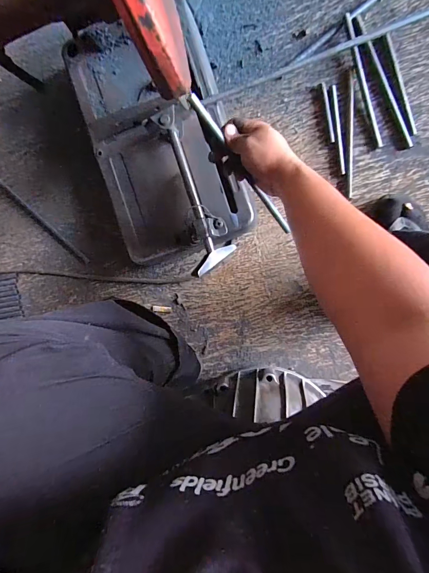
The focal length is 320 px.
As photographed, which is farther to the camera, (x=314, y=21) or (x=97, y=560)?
(x=314, y=21)

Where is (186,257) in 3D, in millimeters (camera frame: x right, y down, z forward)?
(-60, -61, 673)

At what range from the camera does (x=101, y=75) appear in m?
0.590

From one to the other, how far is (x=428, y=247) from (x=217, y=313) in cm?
39.9

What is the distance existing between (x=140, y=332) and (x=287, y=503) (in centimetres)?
38.2

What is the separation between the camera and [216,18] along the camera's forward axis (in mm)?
608

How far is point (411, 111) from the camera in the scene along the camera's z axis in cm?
57.6

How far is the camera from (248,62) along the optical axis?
61.0 cm

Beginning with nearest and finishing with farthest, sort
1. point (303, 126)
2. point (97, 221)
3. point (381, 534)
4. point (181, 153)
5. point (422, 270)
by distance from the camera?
1. point (381, 534)
2. point (422, 270)
3. point (181, 153)
4. point (303, 126)
5. point (97, 221)

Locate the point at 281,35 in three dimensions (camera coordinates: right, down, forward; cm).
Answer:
(12.9, -48.4, 59.8)

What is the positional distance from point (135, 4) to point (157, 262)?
494mm

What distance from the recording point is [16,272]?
0.728 m

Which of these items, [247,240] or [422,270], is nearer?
[422,270]

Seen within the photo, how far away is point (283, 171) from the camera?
380mm

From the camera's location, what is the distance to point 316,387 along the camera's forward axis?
25.52 inches

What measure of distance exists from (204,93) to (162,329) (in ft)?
1.418

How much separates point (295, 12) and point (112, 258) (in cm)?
60.7

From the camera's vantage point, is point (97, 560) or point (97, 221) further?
point (97, 221)

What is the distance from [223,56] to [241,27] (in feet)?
0.211

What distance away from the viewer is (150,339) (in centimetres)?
53.5

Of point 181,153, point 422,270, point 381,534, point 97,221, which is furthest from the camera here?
point 97,221

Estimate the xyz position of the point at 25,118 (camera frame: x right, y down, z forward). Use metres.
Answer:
(-0.411, -0.367, 0.686)

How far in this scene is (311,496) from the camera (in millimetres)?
180
